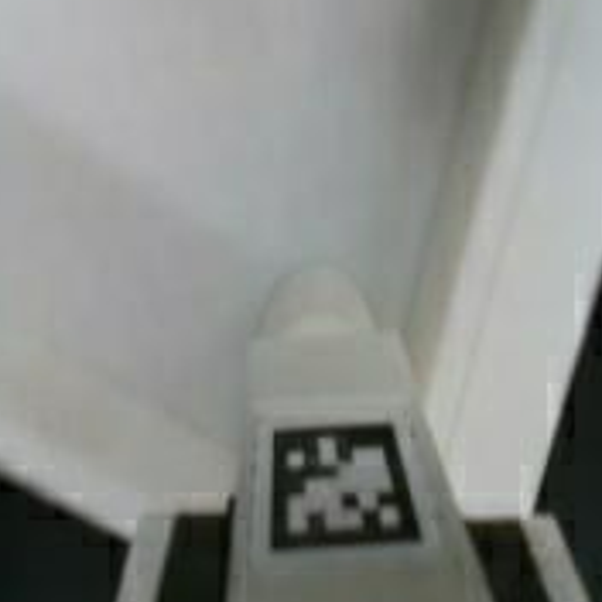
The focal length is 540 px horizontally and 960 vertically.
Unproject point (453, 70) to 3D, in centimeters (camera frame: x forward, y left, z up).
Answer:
(13.1, -3.7, 3.2)

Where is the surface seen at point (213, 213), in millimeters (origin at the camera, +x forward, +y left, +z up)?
(139, 22, 13)

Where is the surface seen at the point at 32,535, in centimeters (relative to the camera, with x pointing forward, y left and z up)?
(15.6, 7.6, -3.7)

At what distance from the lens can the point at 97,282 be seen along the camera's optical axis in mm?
143

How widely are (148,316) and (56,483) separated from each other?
3.6 cm

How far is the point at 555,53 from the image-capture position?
0.351 ft

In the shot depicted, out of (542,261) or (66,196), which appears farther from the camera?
(66,196)

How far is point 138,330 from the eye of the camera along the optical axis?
14.5 cm

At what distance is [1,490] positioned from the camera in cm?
15.4

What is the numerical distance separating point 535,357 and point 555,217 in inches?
0.71

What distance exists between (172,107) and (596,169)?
0.316 ft

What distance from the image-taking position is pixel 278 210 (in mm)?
139

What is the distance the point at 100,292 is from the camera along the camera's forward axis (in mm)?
143

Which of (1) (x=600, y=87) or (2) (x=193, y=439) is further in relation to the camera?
(2) (x=193, y=439)

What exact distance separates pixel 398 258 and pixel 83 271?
3.23 inches

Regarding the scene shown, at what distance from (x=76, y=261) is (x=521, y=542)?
0.372 feet

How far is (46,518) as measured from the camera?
0.15 metres

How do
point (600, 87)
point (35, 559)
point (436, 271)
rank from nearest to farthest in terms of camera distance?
point (600, 87) → point (436, 271) → point (35, 559)

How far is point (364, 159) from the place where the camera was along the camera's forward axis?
5.34 inches

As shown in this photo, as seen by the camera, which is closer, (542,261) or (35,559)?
(542,261)

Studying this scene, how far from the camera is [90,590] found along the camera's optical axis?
0.16m

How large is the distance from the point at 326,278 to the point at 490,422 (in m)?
0.04

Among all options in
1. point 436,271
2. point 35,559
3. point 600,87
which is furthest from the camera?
point 35,559
